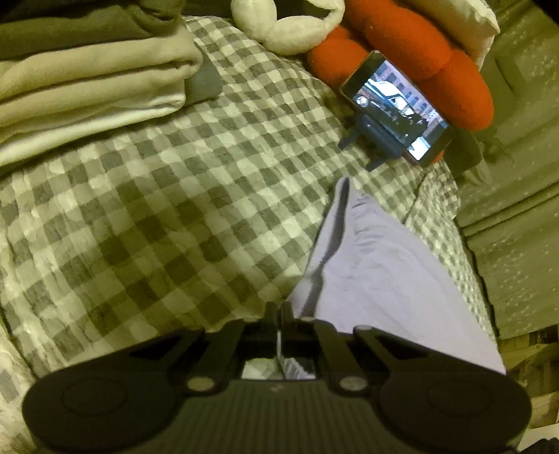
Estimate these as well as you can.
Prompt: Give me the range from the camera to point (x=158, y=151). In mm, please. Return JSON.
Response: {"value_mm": 192}

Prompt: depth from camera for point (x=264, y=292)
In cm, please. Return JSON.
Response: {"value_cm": 19.6}

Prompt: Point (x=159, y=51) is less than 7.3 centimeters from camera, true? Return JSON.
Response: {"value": false}

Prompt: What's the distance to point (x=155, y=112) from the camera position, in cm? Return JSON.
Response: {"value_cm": 17.2}

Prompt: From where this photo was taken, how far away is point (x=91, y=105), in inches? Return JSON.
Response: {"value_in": 4.7}

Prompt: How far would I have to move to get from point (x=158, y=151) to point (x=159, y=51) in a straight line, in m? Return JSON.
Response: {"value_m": 0.092}

